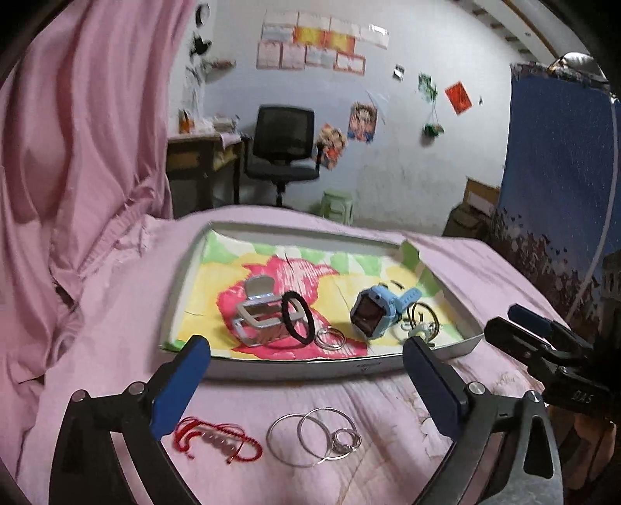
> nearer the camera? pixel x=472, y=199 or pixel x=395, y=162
pixel x=472, y=199
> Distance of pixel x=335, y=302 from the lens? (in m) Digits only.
0.28
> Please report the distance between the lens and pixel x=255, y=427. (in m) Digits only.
0.14
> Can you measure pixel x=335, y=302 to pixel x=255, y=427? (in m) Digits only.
0.18
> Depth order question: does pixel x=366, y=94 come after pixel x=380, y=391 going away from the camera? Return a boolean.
True
